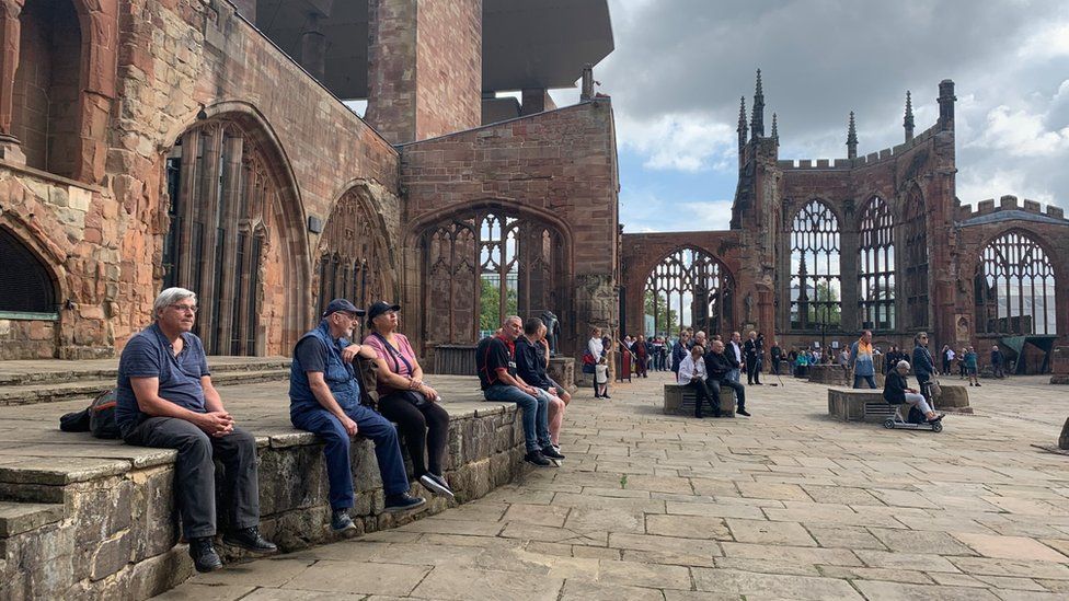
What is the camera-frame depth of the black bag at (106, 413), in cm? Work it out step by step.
Edges: (106, 390), (110, 439)
Actual size across the view ~ 23.7 cm
Size in pixels = sqrt((110 - 106)**2 + (439 - 390)**2) = 49 px
Focal length ~ 680 px
Distance = focal length * actual size / size in pixels = 680 * 23.7 / 49 = 328.9 cm
